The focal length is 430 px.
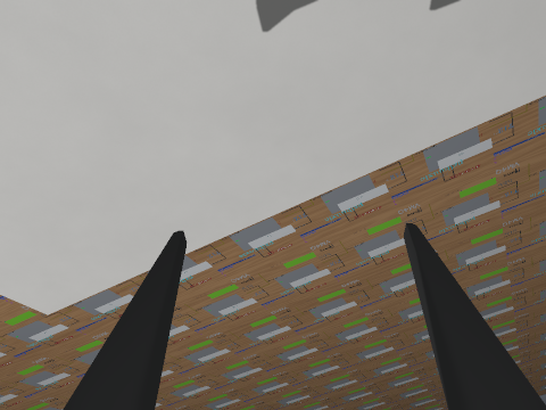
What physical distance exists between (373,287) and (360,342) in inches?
21.51

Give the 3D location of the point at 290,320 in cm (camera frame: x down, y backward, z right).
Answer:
(51.0, -188.5, 8.0)

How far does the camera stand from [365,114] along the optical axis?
0.902 ft

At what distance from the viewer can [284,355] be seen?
2170mm

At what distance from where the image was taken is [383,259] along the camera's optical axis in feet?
5.295

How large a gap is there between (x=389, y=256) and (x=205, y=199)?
4.589ft

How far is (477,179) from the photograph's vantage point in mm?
1337

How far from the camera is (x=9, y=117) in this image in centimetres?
24.4

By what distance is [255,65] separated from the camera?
0.239 meters

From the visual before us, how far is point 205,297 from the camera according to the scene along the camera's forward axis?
1.641 metres

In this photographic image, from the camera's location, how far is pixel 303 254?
1.515 m

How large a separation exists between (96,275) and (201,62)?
0.716 ft

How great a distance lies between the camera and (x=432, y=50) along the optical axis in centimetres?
24.6

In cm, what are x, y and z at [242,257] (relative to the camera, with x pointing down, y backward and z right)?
(18.3, -148.0, -10.2)

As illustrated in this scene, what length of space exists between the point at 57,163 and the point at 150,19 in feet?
0.376

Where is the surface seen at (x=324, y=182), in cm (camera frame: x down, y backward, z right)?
(-1.6, -31.8, 3.9)

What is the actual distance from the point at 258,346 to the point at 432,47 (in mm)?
1961
